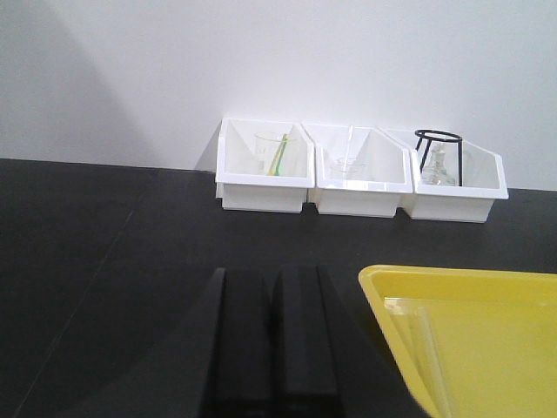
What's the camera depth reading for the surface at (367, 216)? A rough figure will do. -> Roughly 28in.
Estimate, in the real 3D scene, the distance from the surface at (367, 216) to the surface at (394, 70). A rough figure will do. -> I get 12in.
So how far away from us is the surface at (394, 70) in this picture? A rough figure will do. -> About 33in.
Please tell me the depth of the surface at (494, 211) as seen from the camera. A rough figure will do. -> It's about 31in away.
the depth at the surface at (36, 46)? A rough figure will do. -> Roughly 31in from the viewpoint.
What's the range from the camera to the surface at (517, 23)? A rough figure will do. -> Estimated at 33in.
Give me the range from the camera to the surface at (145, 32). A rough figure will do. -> Around 31in.
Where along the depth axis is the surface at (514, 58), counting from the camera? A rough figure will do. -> Estimated at 33in.
